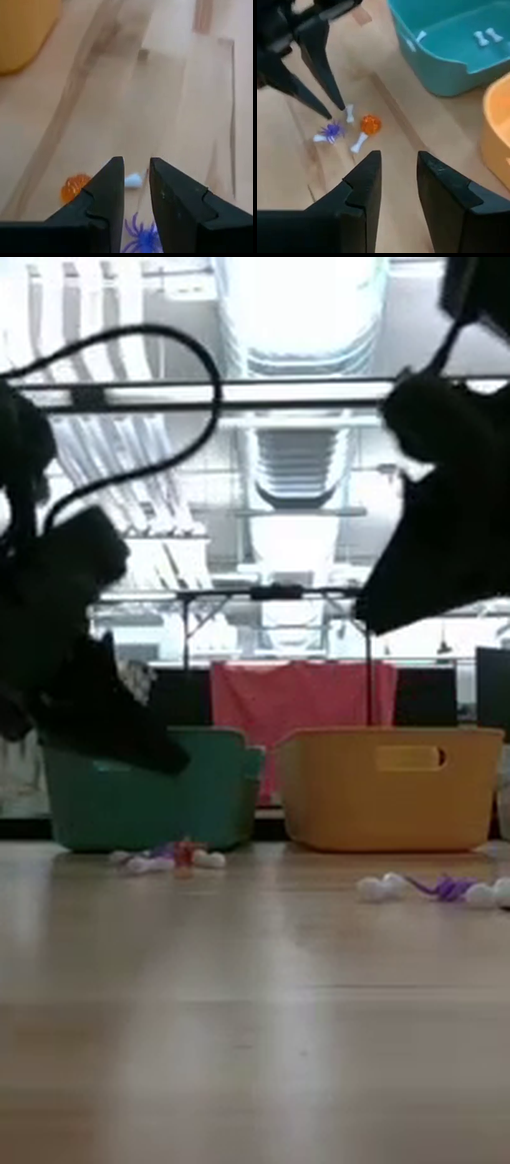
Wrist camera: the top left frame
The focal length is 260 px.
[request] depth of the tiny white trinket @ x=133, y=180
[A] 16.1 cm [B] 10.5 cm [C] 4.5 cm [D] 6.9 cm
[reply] A
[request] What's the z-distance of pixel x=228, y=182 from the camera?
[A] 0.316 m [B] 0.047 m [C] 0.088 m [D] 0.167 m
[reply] D
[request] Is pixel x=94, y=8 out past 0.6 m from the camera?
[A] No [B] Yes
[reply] A
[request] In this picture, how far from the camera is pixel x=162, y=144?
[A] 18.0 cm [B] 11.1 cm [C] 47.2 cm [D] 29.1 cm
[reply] A
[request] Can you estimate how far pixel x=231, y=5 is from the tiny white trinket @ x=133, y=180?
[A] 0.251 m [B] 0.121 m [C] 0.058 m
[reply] A
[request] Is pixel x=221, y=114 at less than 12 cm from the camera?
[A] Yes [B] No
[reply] B
